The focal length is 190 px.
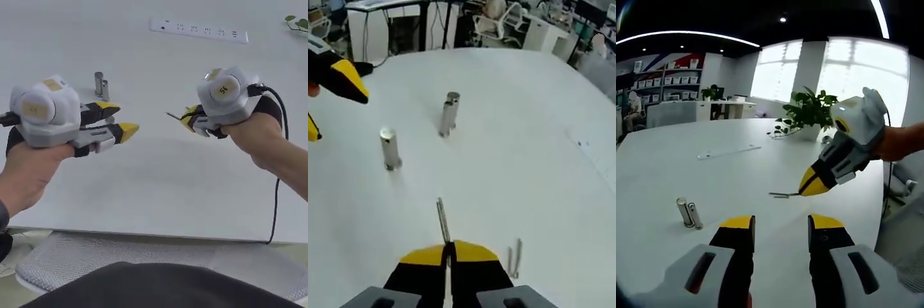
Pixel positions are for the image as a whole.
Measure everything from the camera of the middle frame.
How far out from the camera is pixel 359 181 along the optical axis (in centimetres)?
22.3

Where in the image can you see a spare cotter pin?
[518, 254]

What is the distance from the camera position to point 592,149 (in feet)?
1.214

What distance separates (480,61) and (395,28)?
2.173 metres

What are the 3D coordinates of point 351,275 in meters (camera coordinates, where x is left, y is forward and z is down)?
(0.122, 0.148, 0.137)

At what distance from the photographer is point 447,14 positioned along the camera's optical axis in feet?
4.770

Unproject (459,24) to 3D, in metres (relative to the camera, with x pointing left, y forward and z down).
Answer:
(0.000, 1.912, -1.615)

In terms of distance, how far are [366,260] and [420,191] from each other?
114 millimetres

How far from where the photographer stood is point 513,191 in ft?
0.854

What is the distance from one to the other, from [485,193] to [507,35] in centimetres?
387.5

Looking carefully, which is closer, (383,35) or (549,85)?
(549,85)

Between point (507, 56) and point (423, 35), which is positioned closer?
point (507, 56)

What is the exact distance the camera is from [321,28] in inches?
58.09

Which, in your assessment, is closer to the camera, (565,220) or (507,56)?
(565,220)

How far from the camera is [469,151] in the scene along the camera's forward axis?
0.291m

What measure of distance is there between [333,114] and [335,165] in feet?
0.413

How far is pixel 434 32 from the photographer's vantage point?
1.729 meters

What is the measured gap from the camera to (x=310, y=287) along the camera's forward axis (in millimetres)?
118
